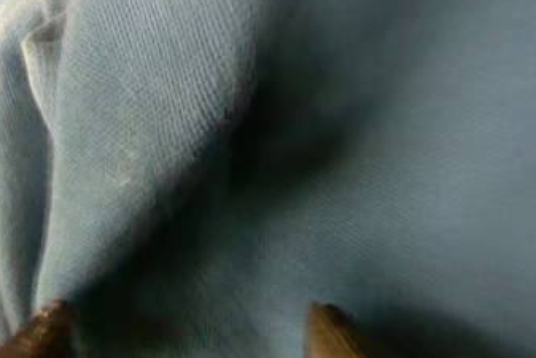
Lateral offset direction of the cloth at 336,88 relative to the TCP: left or right?
right
If the hand keeps moving straight where it points, how far until the fingertips are level with the cloth at 336,88 (millimetres)? Just the number.
28
need the TCP aimed at the cloth at 336,88, camera frame up or down?
up
